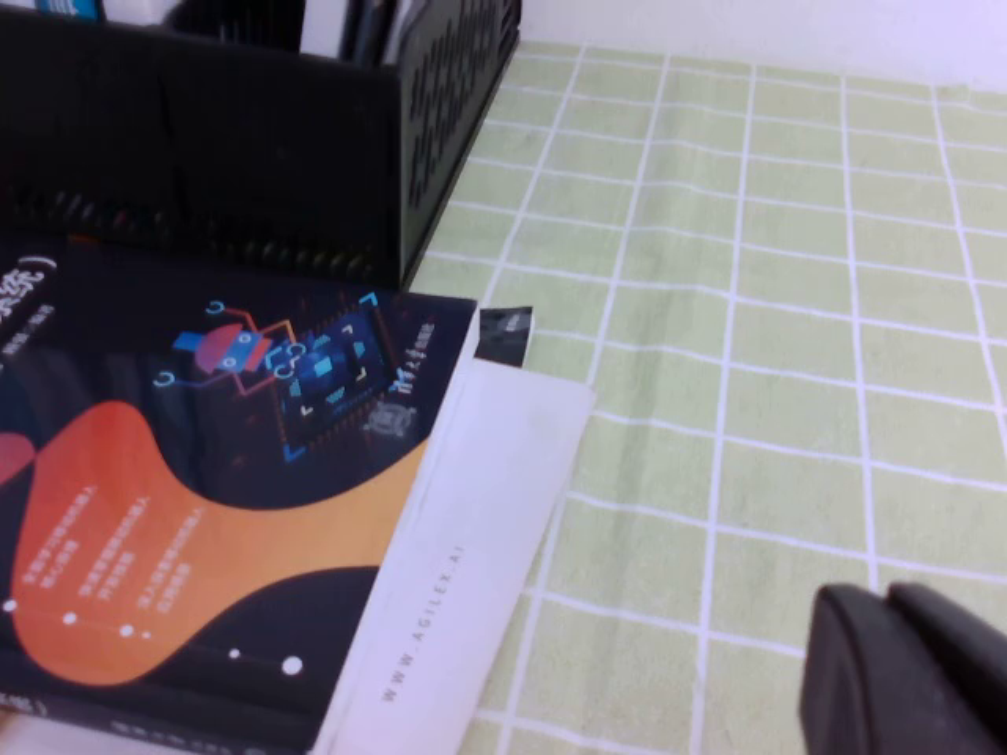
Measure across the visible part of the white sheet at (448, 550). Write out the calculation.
True span: about 4.1 cm
Opposite edges: (395, 531), (525, 579)
Span in the image = sqrt((525 - 395)^2 + (579 - 531)^2) = 139 px
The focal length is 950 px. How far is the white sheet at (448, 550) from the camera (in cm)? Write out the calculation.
Depth = focal length * true span / span in the image = 950 * 4.1 / 139 = 28.0 cm
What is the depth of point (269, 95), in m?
0.321
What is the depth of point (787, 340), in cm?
36.8
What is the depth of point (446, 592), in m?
0.269
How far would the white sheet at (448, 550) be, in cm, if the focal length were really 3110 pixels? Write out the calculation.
Depth = focal length * true span / span in the image = 3110 * 4.1 / 139 = 91.7 cm
